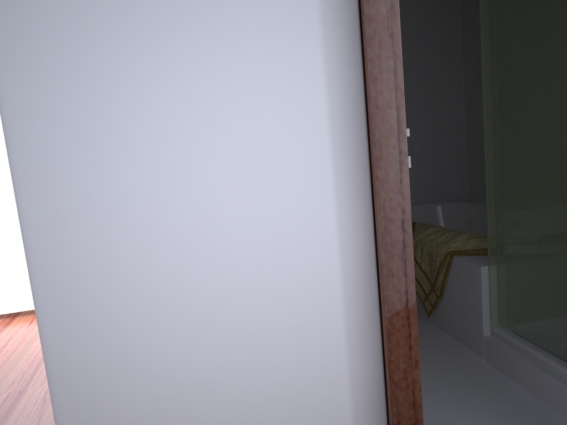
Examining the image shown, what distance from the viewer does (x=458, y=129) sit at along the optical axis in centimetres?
402

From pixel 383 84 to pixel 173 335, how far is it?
70 centimetres

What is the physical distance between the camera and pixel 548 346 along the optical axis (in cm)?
192

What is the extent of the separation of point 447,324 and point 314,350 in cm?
165

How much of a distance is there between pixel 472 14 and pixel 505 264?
7.96ft

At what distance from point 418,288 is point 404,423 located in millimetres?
1663

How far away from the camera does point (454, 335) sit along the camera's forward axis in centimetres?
251

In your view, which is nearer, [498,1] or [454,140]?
[498,1]

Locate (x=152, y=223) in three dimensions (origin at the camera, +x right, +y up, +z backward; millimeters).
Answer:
(-274, -23, -1027)

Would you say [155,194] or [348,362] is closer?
[155,194]

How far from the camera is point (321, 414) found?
1.16m

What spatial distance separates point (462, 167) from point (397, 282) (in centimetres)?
326

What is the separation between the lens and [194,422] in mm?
1101

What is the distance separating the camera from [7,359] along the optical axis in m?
2.82

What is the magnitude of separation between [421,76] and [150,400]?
348 cm

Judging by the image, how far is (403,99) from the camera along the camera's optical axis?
3.46 feet

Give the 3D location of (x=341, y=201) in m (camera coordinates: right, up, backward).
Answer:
(0.13, 0.02, -1.11)

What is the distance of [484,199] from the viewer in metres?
3.89

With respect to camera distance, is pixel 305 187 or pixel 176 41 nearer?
pixel 176 41

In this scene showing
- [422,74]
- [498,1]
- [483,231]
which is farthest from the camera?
[422,74]

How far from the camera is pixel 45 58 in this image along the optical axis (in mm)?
947

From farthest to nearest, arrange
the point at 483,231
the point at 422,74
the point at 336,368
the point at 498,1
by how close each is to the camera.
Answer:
the point at 422,74
the point at 483,231
the point at 498,1
the point at 336,368

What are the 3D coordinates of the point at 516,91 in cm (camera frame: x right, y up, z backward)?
(91, 48, -192)
